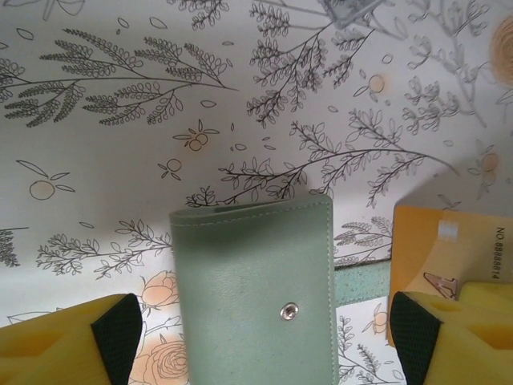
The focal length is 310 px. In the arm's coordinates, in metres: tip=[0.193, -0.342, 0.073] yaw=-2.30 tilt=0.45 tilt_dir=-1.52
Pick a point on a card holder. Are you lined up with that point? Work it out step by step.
Card holder: at (253, 262)
Going straight down, the gripper lands at: (233, 261)
Offset right in the picture ≈ 0.008 m
Offset up in the picture ≈ -0.002 m
Picture right, in the arm's axes = (cos(yaw), sin(yaw)) = (cos(-2.30), sin(-2.30)) = (-0.666, -0.746)
Picture up, in the arm's axes = (-sin(yaw), cos(yaw)) = (0.746, -0.666)
Move = offset right · picture right + offset up · picture up = 0.008 · (-0.666, -0.746) + (-0.002) · (0.746, -0.666) = (-0.007, -0.005) m
New position = tip + move = (0.193, -0.342) + (-0.007, -0.005) = (0.186, -0.347) m
Length of the move = √((-0.007)² + (-0.005)²) = 0.009 m
Lined up (within 0.02 m)? 0.009 < 0.02, so yes
